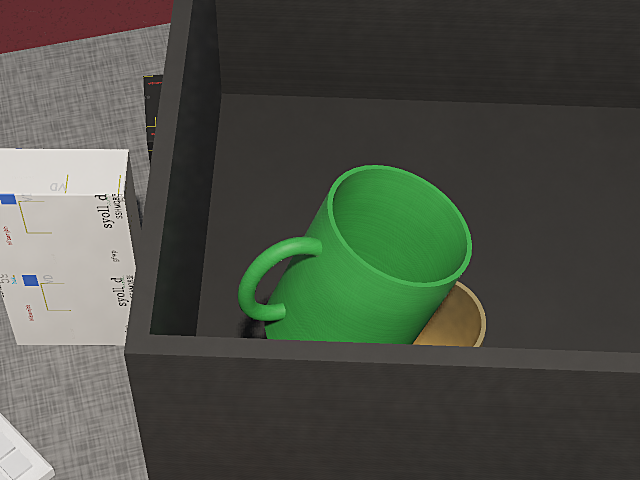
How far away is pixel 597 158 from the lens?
112.3 cm

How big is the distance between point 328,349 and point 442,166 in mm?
388

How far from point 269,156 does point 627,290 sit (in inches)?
11.85

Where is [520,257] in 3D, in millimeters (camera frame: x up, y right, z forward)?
(-13, 153, 1064)

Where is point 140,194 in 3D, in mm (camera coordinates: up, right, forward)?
(36, -142, 1100)

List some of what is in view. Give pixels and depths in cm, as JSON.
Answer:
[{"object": "mug", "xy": [349, 288], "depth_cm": 78.5}]

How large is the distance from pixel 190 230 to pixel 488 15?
30.1 cm

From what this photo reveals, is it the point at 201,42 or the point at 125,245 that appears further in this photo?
the point at 201,42

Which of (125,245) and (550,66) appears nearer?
(125,245)

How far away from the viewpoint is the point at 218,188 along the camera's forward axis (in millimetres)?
1101

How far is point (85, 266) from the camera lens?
3.070 feet

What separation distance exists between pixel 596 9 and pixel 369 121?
0.669ft

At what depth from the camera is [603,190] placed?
1104 millimetres

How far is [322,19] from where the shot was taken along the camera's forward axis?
1.087m

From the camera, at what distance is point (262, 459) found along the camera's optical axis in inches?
33.52

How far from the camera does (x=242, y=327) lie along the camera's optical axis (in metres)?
1.024

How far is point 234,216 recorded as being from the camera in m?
1.085

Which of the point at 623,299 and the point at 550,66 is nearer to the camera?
the point at 623,299
